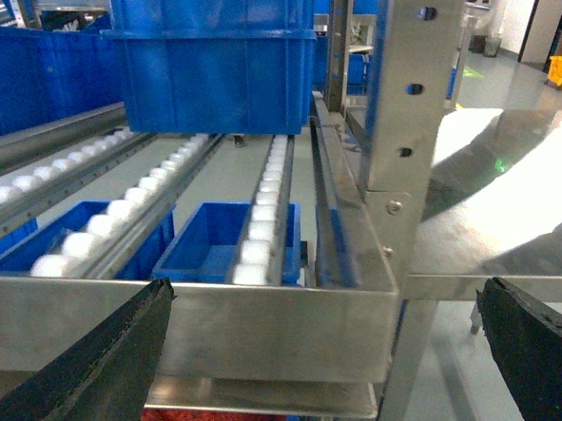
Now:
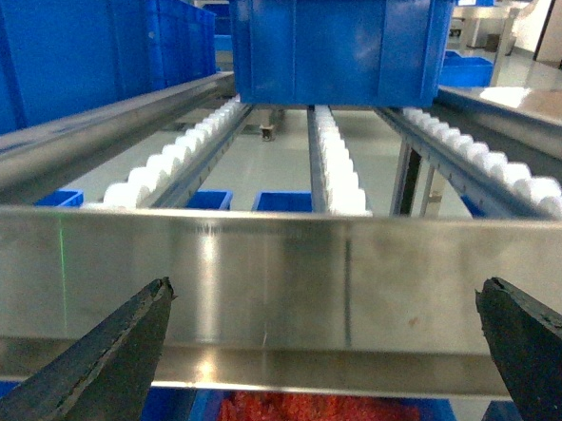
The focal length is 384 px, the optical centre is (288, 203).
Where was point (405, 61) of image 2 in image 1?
[270, 94]
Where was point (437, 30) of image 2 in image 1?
[295, 67]
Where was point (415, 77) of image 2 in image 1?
[281, 109]
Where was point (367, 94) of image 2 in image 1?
[239, 124]
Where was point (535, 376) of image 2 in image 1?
on the gripper
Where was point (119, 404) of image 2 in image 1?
on the gripper
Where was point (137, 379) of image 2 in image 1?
on the gripper
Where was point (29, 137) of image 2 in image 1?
out of view
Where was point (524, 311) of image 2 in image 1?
on the gripper
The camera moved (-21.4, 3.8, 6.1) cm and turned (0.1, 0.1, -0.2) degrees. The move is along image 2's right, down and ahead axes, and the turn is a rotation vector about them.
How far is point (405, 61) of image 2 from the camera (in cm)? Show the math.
In image 1: (270, 94)
Lens distortion: small
With the camera's turn undone = (270, 94) rotated by (-0.1, -0.1, 0.2) degrees = (270, 95)
Shift in x = 270 - 405 = -135 px
Pixels from centre = 270 - 288 = -18 px
Depth = (focal length * move right - pixels from centre * move ahead) / shift = (384 * (-21.4) - (-18) * 6.1) / (-135) = (-8217.6 - (-109.8)) / (-135) = -8107.8 / (-135) = 60.1 cm
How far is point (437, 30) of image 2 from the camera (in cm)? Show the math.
In image 1: (295, 67)
Lens distortion: small
With the camera's turn undone = (295, 67) rotated by (-0.1, -0.1, 0.2) degrees = (295, 68)
Shift in x = 295 - 437 = -142 px
Pixels from centre = 295 - 288 = 7 px
Depth = (focal length * move right - pixels from centre * move ahead) / shift = (384 * (-21.4) - 7 * 6.1) / (-142) = (-8217.6 - 42.7) / (-142) = -8260.3 / (-142) = 58.2 cm
